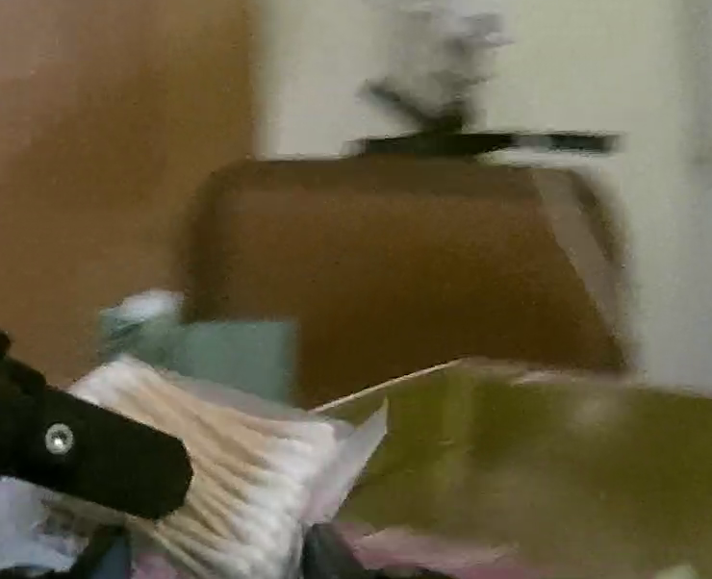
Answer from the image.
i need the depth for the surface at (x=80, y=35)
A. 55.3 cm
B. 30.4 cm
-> A
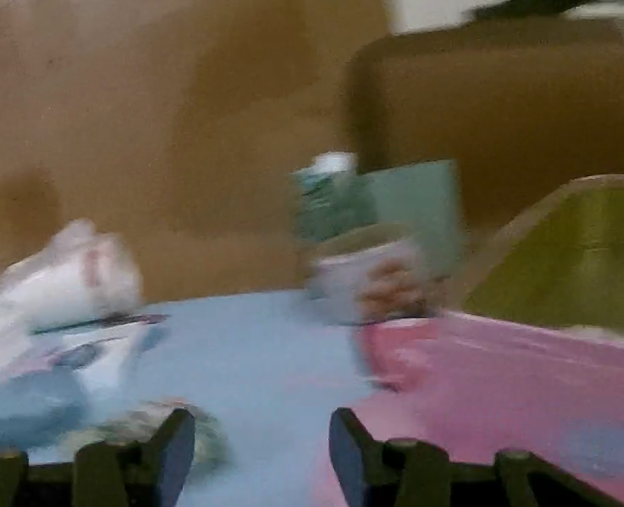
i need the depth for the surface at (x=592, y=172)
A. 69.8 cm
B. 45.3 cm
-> B
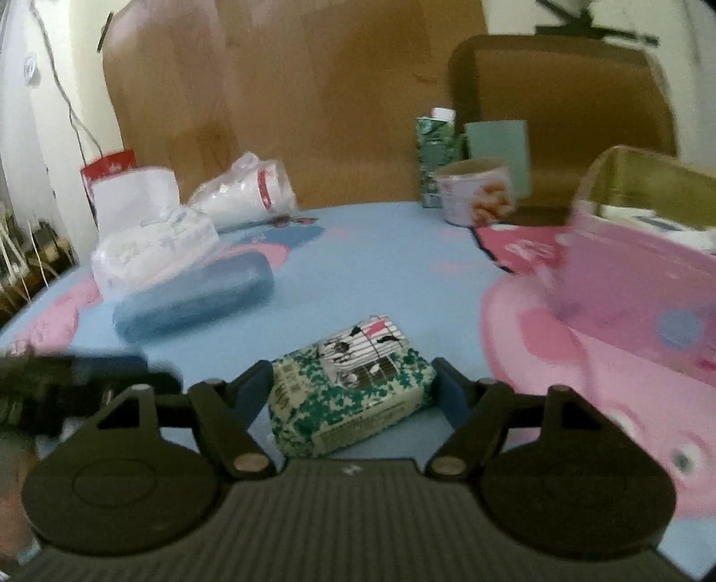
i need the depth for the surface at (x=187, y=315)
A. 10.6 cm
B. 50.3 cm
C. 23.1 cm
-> C
